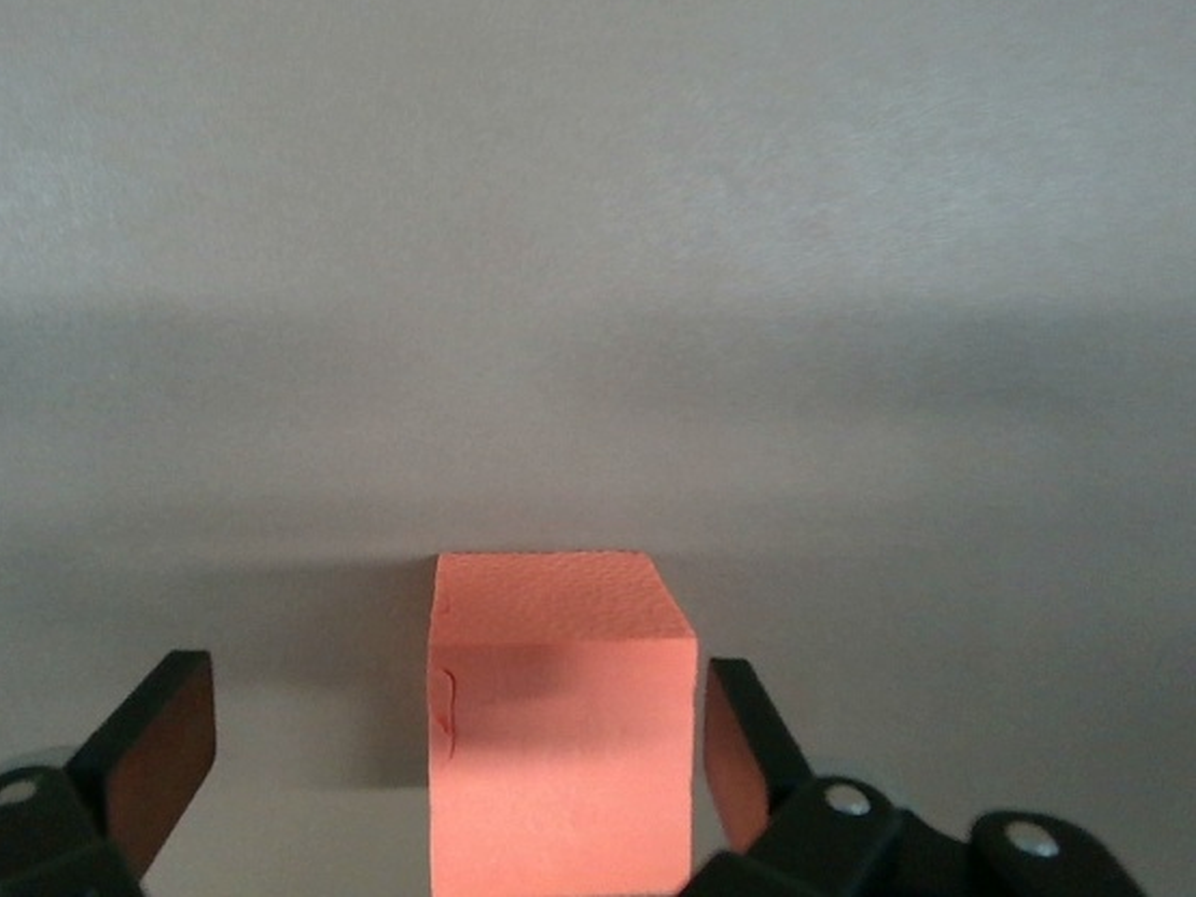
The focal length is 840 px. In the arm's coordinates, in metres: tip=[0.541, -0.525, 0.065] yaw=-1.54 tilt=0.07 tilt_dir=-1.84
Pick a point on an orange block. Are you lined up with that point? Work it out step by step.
Orange block: pixel (561, 714)
Going straight down, the gripper lands at: (460, 675)
Error right in the picture: about 0.022 m
Error up in the picture: about -0.010 m
Picture right, in the arm's axes = (cos(yaw), sin(yaw)) = (cos(-1.54), sin(-1.54)) = (0.031, -1.000)
Picture up, in the arm's axes = (-sin(yaw), cos(yaw)) = (1.000, 0.031)
Move = error right * picture right + error up * picture up = 0.022 * (0.031, -1.000) + (-0.010) * (1.000, 0.031) = (-0.009, -0.022) m
Goal = tip + move = (0.541, -0.525) + (-0.009, -0.022) = (0.532, -0.547) m
Distance to move = sqrt((-0.009)^2 + (-0.022)^2) = 0.024 m
Lined up (within 0.02 m)? 0.024 >= 0.02, so no
